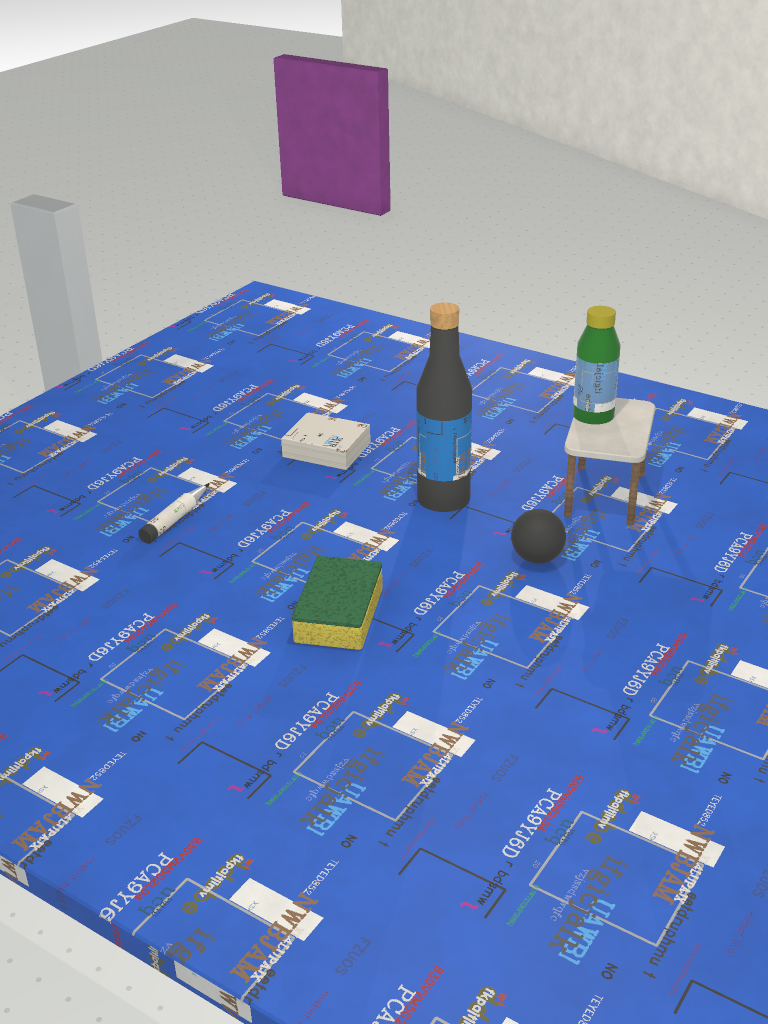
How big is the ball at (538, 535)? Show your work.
Real size ≈ 5.5 cm
Edges: (538, 509), (538, 563)
Apparent size = 563 − 509 = 54 px
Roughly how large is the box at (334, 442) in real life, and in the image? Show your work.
Real size ≈ 9.3 cm
Edges: (287, 433), (364, 448)
Apparent size = √((364 − 287)² + (448 − 433)²) = 78 px
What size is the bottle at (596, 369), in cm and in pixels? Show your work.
Real size ≈ 12.9 cm
Edges: (592, 423), (601, 306)
Apparent size = √((601 − 592)² + (423 − 306)²) = 117 px
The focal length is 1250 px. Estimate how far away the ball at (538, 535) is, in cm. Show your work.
Distance = focal length × real size ÷ apparent size = 1250 × 5.5 ÷ 54 = 127.3 cm
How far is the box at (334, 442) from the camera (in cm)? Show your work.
Distance = focal length × real size ÷ apparent size = 1250 × 9.3 ÷ 78 = 149.0 cm
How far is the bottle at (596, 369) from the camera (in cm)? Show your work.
Distance = focal length × real size ÷ apparent size = 1250 × 12.9 ÷ 117 = 137.8 cm
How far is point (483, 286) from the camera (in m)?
3.734
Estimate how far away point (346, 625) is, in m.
1.175
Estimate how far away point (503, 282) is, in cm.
375.7
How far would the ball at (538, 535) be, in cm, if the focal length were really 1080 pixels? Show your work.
Distance = focal length × real size ÷ apparent size = 1080 × 5.5 ÷ 54 = 110.0 cm
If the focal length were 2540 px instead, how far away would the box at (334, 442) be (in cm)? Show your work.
Distance = focal length × real size ÷ apparent size = 2540 × 9.3 ÷ 78 = 302.8 cm
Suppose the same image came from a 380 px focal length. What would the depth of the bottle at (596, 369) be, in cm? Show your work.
Distance = focal length × real size ÷ apparent size = 380 × 12.9 ÷ 117 = 41.9 cm
